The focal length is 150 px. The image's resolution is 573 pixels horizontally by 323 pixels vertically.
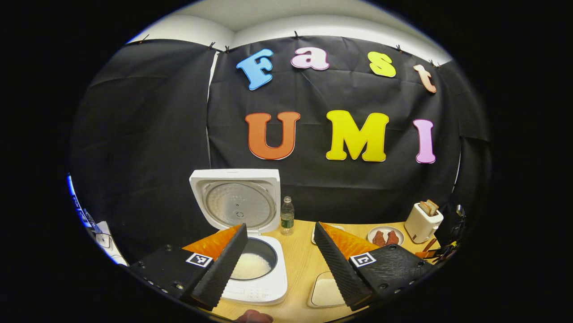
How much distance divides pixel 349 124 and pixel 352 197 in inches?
17.40

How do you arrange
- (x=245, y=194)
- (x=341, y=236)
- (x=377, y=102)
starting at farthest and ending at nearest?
(x=377, y=102), (x=245, y=194), (x=341, y=236)

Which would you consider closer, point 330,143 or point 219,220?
point 219,220

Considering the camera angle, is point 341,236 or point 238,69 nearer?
point 341,236

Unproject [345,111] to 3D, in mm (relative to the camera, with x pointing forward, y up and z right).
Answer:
(640, 297, 303)

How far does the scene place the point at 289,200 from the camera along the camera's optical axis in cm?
53.6

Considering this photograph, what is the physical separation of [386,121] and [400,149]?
0.187 metres

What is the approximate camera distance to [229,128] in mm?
781

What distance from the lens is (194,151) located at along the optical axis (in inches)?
28.15

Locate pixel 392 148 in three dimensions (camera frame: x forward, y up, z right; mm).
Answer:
(604, 86, 567)

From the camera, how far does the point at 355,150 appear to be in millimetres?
666

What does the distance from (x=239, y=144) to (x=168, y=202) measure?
0.582m

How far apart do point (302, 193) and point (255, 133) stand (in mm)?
453

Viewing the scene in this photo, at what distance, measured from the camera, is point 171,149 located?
0.589 metres

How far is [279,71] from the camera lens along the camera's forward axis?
2.212ft

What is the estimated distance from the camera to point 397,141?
1.929 ft

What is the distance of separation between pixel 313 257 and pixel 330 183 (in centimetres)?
43.1

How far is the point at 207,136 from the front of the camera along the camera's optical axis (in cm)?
79.9

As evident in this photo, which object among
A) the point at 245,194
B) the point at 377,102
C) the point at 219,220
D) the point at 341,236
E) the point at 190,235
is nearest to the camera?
the point at 341,236

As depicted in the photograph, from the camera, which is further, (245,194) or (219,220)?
(219,220)

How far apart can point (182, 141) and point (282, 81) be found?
686 millimetres

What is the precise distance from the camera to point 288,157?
76.2 centimetres

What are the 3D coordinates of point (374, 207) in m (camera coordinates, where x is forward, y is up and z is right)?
(0.685, -0.299, 0.517)
